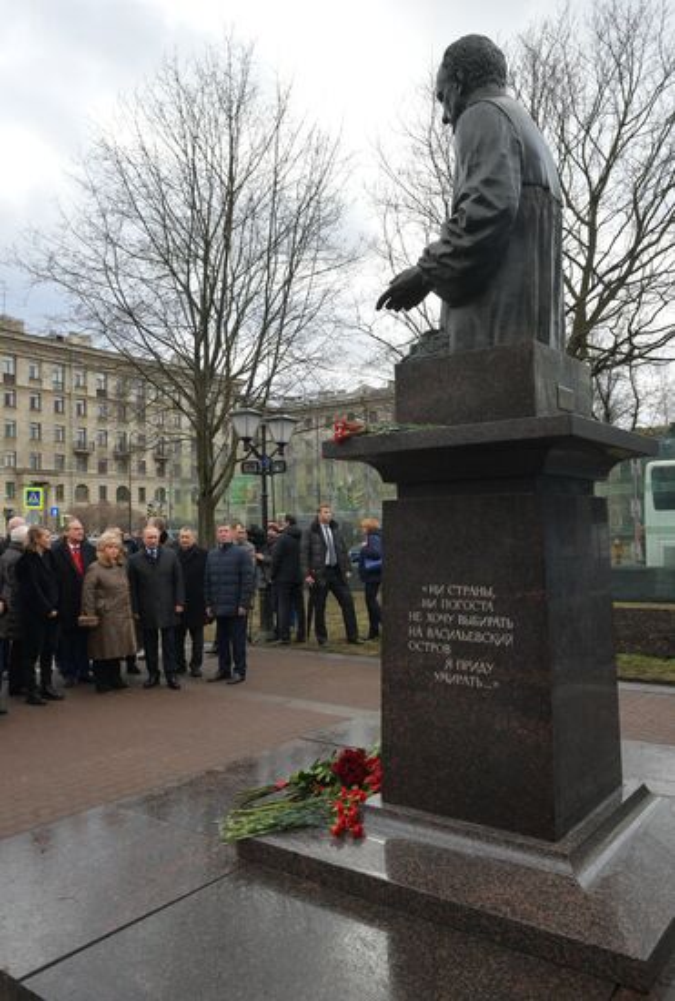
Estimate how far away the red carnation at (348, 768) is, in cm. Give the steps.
Opposite edges: (349, 748), (349, 788)
True size ≈ 22.4 cm
Size in the image = 788 − 748 = 40 px
Focal length ≈ 770 px
Distance from the camera = focal length × true size / size in the image = 770 × 22.4 / 40 = 431.2 cm
